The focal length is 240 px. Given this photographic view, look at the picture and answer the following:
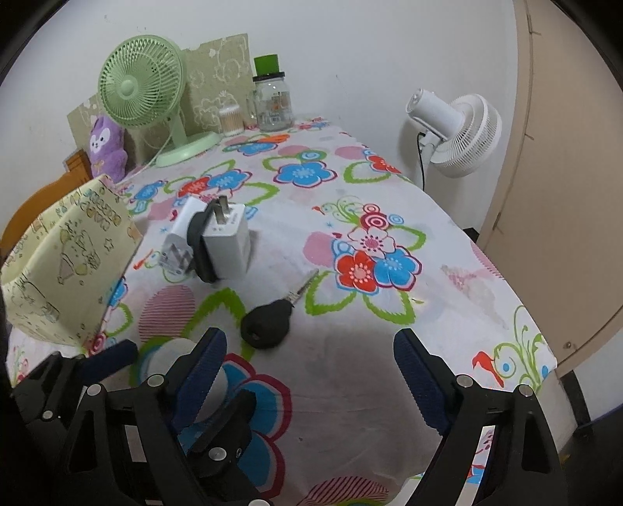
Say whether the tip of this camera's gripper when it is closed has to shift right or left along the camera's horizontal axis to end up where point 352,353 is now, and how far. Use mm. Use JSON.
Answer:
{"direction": "right", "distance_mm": 24}

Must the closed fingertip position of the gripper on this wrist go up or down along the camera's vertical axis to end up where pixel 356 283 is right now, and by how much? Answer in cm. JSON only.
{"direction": "up", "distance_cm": 2.5}

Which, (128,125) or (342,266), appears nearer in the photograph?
(342,266)

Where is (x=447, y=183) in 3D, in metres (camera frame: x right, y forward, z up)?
(0.592, 0.858, 0.353)

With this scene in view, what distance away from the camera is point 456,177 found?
0.55 metres

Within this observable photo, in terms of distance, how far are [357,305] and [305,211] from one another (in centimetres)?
11.9

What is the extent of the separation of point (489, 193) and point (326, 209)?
115.9 centimetres

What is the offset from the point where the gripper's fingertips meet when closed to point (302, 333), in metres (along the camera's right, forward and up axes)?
(-0.005, 0.016, -0.005)

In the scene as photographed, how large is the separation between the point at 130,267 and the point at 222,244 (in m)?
0.15

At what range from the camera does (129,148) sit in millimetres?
491

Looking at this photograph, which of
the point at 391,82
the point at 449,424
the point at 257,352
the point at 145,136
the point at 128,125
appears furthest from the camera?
the point at 391,82

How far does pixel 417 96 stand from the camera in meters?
0.47

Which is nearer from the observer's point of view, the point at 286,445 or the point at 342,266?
the point at 286,445

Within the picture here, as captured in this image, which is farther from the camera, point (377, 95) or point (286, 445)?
point (377, 95)

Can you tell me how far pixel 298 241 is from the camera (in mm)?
204

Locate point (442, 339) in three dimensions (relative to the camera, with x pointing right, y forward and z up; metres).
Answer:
(0.084, 0.129, -0.046)

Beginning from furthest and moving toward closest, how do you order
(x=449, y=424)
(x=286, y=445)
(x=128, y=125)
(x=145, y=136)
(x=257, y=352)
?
(x=145, y=136), (x=128, y=125), (x=257, y=352), (x=286, y=445), (x=449, y=424)

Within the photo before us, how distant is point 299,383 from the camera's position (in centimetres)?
12.3

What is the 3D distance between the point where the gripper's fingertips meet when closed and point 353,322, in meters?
0.03

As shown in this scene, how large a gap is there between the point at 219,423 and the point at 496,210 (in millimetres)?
1319

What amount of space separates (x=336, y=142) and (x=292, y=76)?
322 mm

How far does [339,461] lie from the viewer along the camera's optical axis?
9.0cm

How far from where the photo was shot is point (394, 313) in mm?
147

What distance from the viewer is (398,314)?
0.481ft

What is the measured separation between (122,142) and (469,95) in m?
0.98

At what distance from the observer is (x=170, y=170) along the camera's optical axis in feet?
1.32

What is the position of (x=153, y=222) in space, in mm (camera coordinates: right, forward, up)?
(-205, 263, 58)
